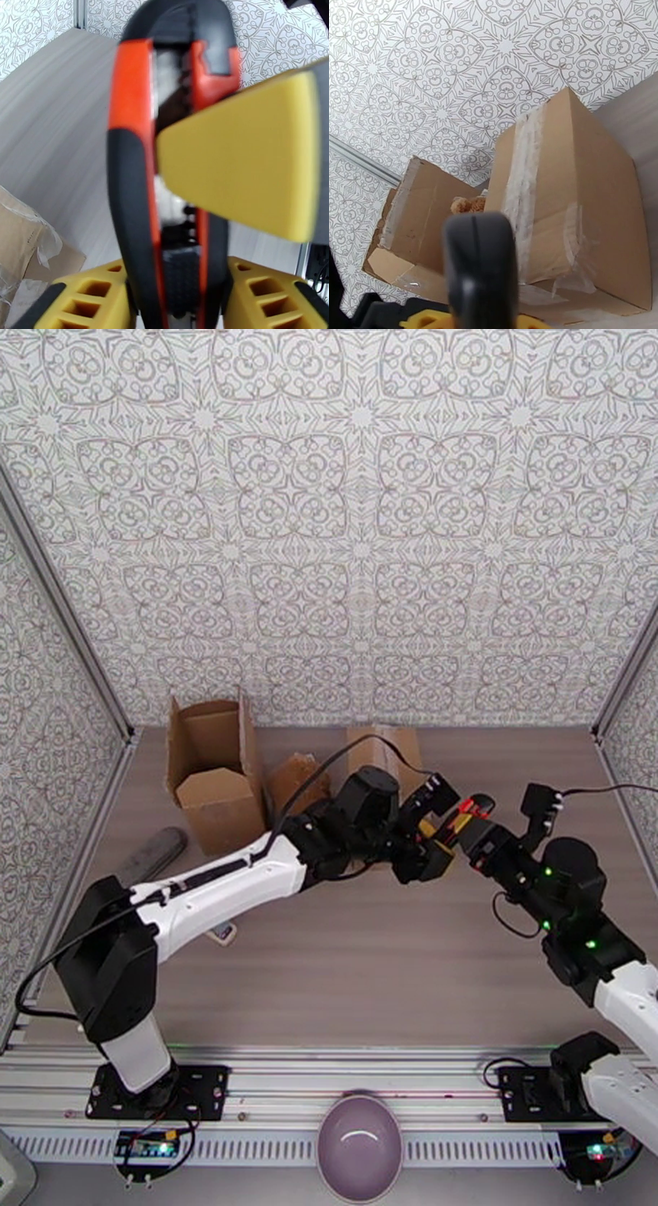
(1) What's the left-right and up-down distance between where the gripper is pointing and the knife at column 479, row 273?
Solution: Left: 0.1 in, up: 1.9 in.
